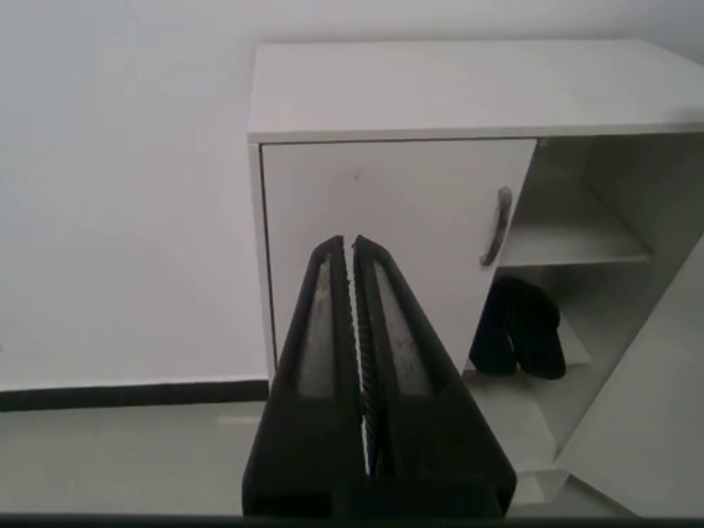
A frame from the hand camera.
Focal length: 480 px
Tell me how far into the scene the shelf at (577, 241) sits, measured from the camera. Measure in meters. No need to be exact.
0.59 meters

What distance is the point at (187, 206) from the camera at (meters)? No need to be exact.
0.67 meters

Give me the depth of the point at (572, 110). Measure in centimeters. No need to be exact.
42 centimeters

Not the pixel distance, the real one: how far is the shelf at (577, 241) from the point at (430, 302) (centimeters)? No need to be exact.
22 centimeters

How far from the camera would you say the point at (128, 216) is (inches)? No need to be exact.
27 inches

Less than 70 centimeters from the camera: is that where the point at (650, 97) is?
yes

